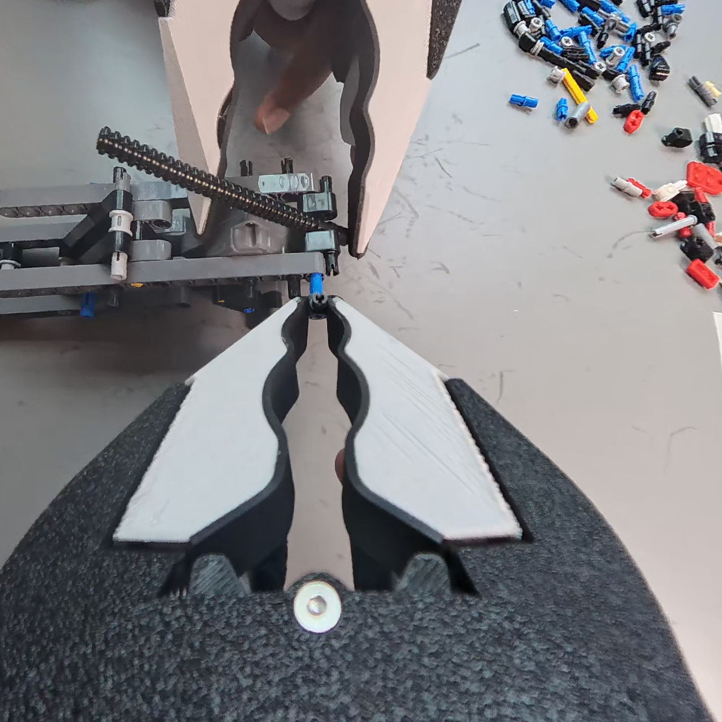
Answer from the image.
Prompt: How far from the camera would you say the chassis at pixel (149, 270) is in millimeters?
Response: 138

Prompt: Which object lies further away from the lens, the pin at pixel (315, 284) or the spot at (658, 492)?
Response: spot at (658, 492)

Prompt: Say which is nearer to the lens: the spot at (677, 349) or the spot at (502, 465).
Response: spot at (502, 465)

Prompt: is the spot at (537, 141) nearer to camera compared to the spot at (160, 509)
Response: no

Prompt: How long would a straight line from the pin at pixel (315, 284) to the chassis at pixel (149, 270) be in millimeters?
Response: 59

